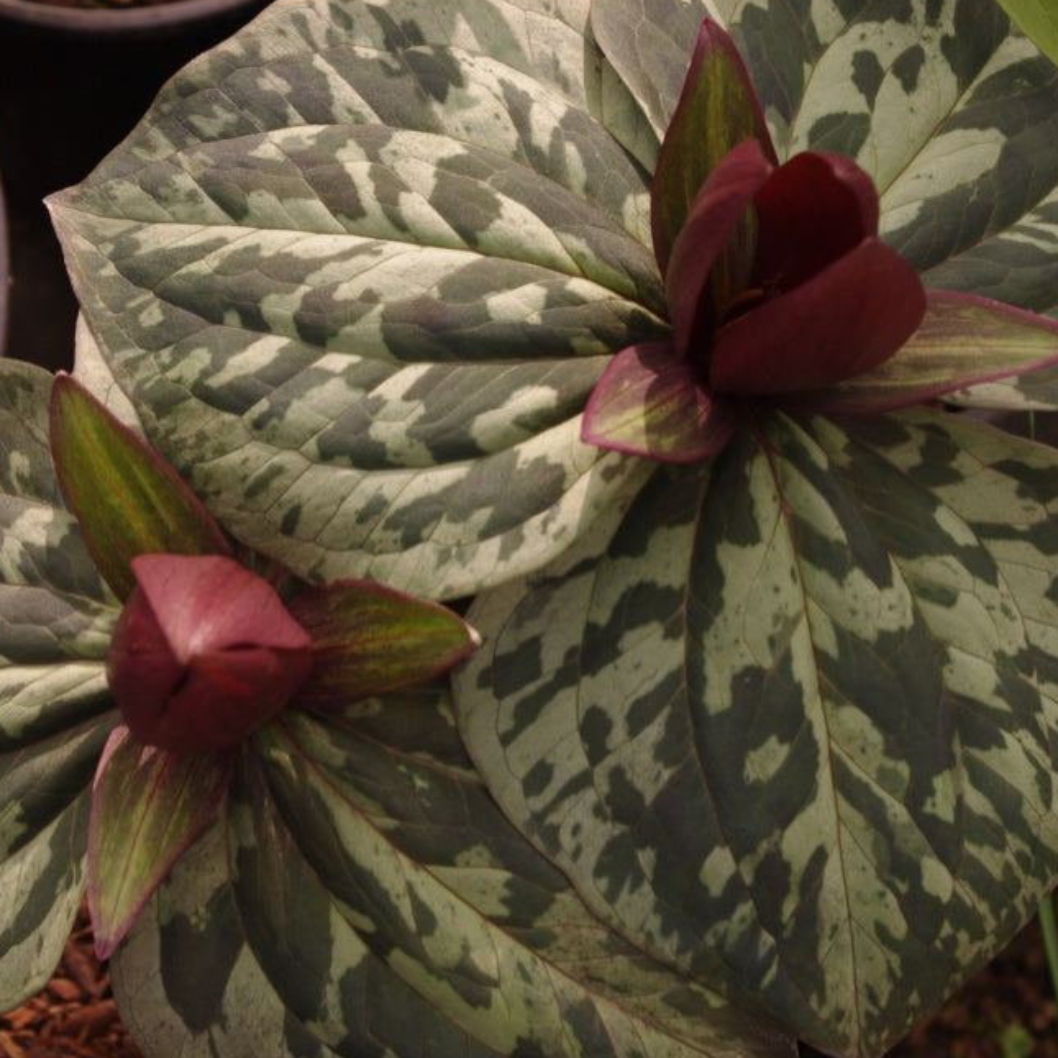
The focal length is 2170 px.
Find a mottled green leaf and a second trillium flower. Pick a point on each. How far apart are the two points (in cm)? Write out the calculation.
Mottled green leaf: at (824, 711), depth ≈ 36.6 cm
Second trillium flower: at (204, 655), depth ≈ 33.3 cm
Offset in the image plane ≈ 10.2 cm
Depth offset = 36.6 − 33.3 = 3.3 cm
Straight-line distance = √(offset in the image plane² + depth offset²) = √(10.2² + 3.3²) = 10.7 cm
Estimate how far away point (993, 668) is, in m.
0.370
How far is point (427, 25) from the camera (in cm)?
38.7
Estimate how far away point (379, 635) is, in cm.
36.1
